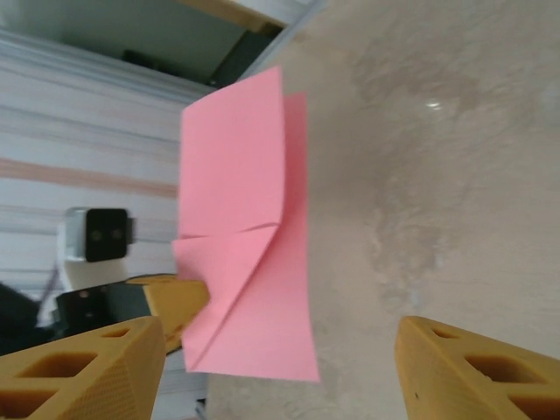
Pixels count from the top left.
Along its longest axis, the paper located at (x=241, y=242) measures 19.4 cm.
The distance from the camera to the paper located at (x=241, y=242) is 22.1 cm.
